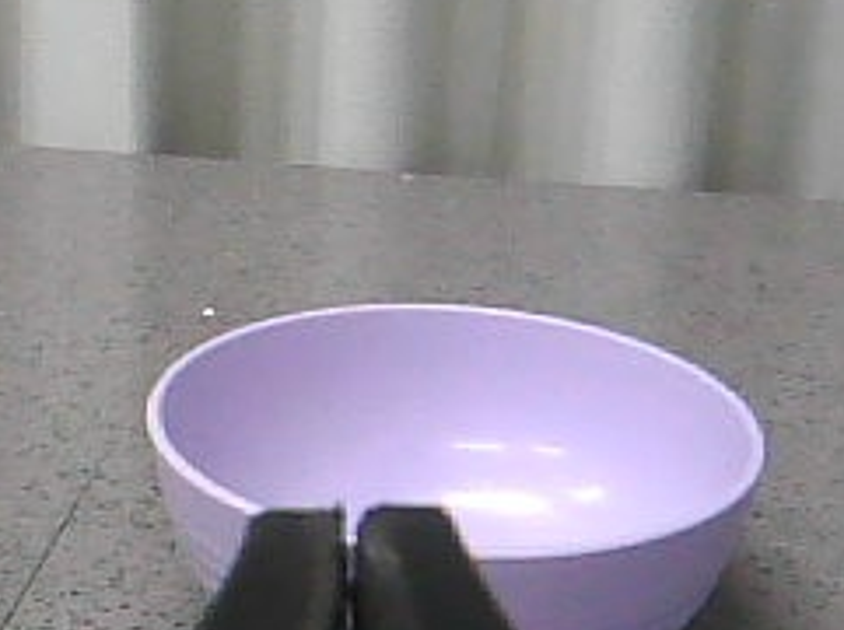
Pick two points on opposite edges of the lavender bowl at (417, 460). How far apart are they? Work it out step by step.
Physical size ~ 13.0 cm
Edge pixels: (157, 382), (731, 555)
Apparent size = sqrt((731 - 157)**2 + (555 - 382)**2) = 600 px
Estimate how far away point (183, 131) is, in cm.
81.4
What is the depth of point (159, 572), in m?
0.420
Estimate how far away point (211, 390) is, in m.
0.404
